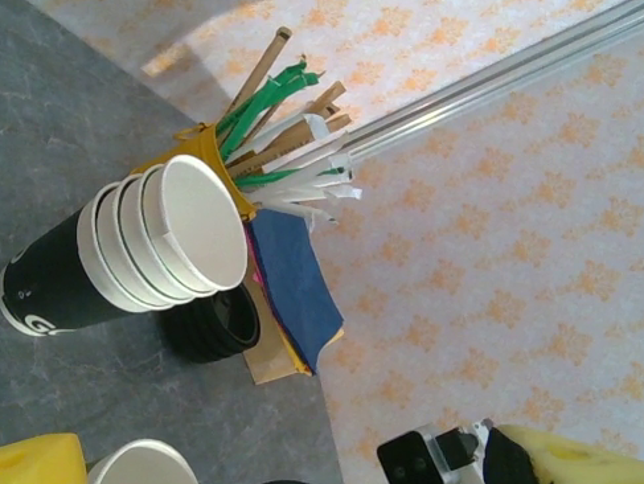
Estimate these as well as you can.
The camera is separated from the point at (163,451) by 28 cm.
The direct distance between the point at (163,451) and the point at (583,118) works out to 75 cm.
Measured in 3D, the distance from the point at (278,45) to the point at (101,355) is 32 cm.
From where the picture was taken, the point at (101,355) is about 41 cm away.
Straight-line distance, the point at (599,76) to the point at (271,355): 62 cm.
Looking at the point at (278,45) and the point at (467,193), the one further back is the point at (467,193).
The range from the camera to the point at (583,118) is 79 cm.
